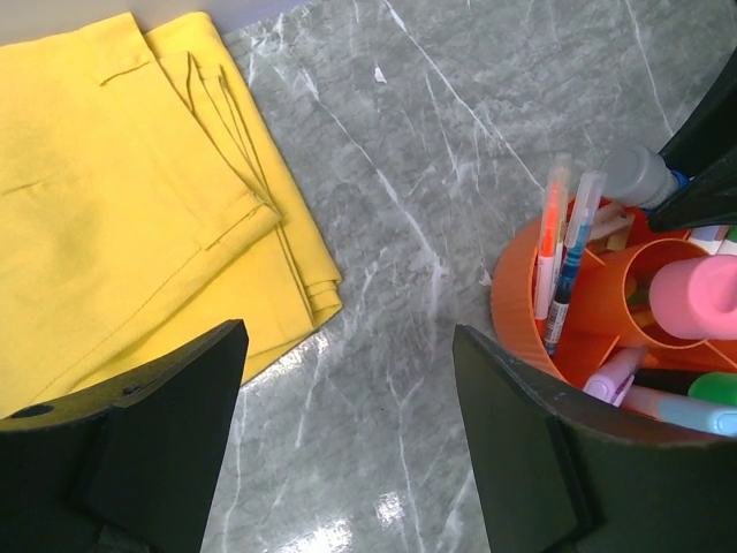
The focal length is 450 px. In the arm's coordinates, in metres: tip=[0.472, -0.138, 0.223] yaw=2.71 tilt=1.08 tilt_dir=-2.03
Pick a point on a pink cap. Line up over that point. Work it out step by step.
Pink cap: pixel (692, 290)
Where the gripper would land: (346, 353)
Offset right in the picture ≈ 0.167 m
Offset up in the picture ≈ 0.027 m
Picture right, in the arm's axes = (cos(yaw), sin(yaw)) = (cos(2.71), sin(2.71)) = (-0.908, 0.418)
Picture up, in the arm's axes = (-sin(yaw), cos(yaw)) = (-0.418, -0.908)
Move = offset right * picture right + offset up * picture up = 0.167 * (-0.908, 0.418) + 0.027 * (-0.418, -0.908) = (-0.163, 0.045) m
Goal = tip + move = (0.472, -0.138) + (-0.163, 0.045) = (0.309, -0.093) m
Length of the move = sqrt((-0.163)^2 + 0.045^2) = 0.169 m
Lined up to begin with (within 0.02 m)? 0.169 >= 0.02, so no
